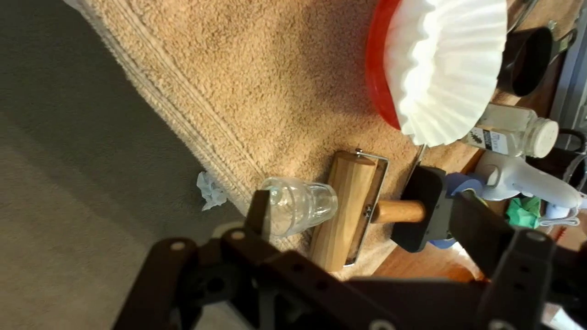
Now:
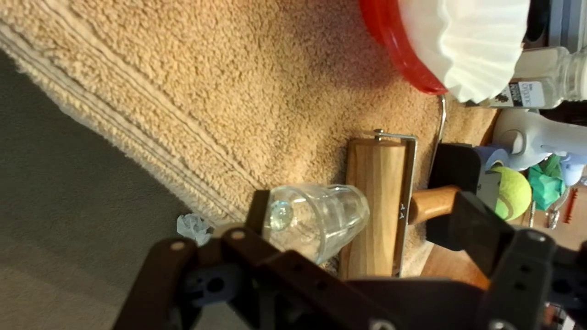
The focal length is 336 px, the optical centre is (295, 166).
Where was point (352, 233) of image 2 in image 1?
[319, 219]
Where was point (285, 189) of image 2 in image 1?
[277, 180]
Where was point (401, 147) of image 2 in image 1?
[372, 166]
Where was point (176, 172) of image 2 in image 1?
[207, 153]
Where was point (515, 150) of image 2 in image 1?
[490, 183]
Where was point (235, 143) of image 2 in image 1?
[249, 141]
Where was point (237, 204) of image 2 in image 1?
[243, 182]
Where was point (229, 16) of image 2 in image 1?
[262, 56]
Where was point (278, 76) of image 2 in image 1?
[289, 99]
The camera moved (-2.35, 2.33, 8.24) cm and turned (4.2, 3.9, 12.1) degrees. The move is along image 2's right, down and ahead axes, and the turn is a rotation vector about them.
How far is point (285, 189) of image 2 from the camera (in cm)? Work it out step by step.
Match in image 1: (277, 180)
Lens distortion: small
Without the rotation = (277, 180) rotated by (-4.2, -3.9, -12.1) degrees = (260, 211)
Shift in x = 260 - 285 = -25 px
Pixels from centre = 260 - 295 = -35 px
Depth = (focal length × move right - pixels from centre × move ahead) / shift = (336 × (-2.35) - (-35) × 8.24) / (-25) = (-789.6 - (-288.4)) / (-25) = -501.2 / (-25) = 20.0 cm
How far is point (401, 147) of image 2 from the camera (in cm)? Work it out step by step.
Match in image 1: (372, 166)
Lens distortion: small
Without the rotation = (372, 166) rotated by (-4.2, -3.9, -12.1) degrees = (349, 177)
Shift in x = 349 - 401 = -52 px
Pixels from centre = 349 - 295 = 54 px
Depth = (focal length × move right - pixels from centre × move ahead) / shift = (336 × (-2.35) - 54 × 8.24) / (-52) = (-789.6 - 444.96) / (-52) = -1234.56 / (-52) = 23.7 cm
